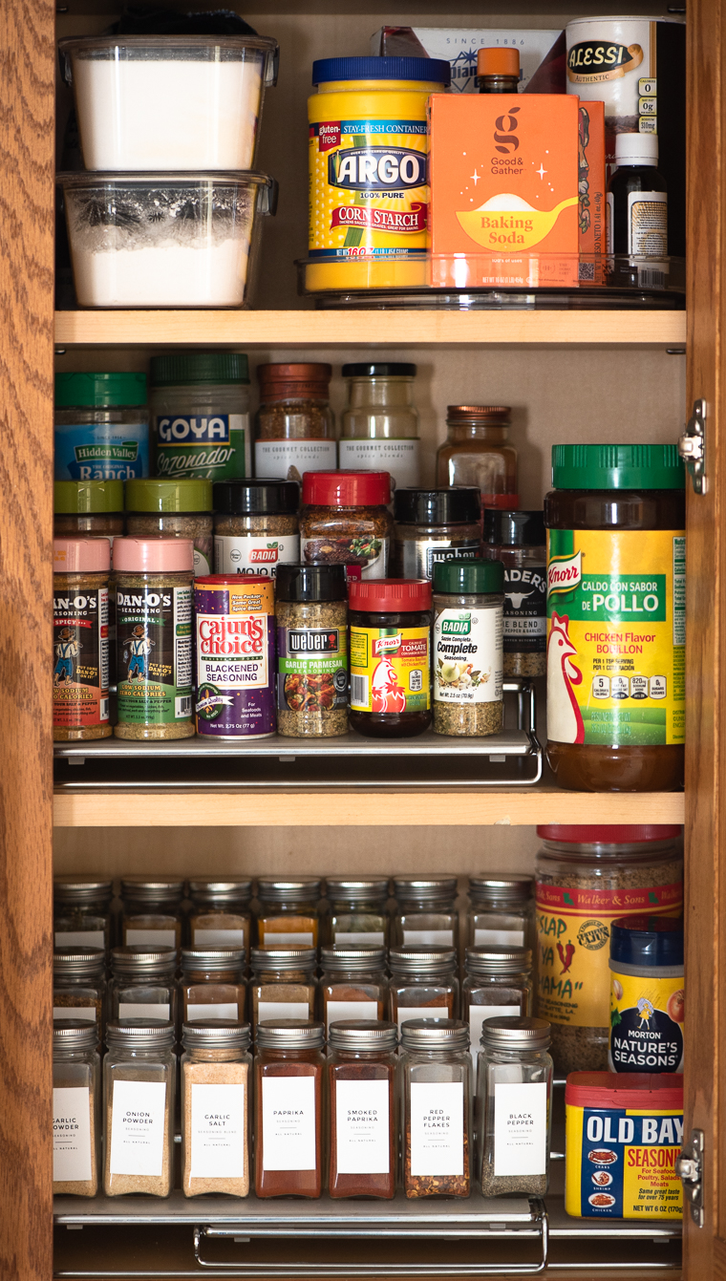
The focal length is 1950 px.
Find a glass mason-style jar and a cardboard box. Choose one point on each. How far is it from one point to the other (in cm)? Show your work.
Glass mason-style jar: at (363, 1108), depth ≈ 124.2 cm
Cardboard box: at (503, 188), depth ≈ 121.8 cm
Difference across the image ≈ 58.6 cm
Depth difference = 124.2 - 121.8 = 2.4 cm
Straight-line distance = sqrt(difference across the image^2 + depth difference^2) = sqrt(58.6^2 + 2.4^2) = 58.6 cm
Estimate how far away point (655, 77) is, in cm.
126.5
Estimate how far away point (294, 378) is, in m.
1.401
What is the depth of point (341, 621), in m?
1.272
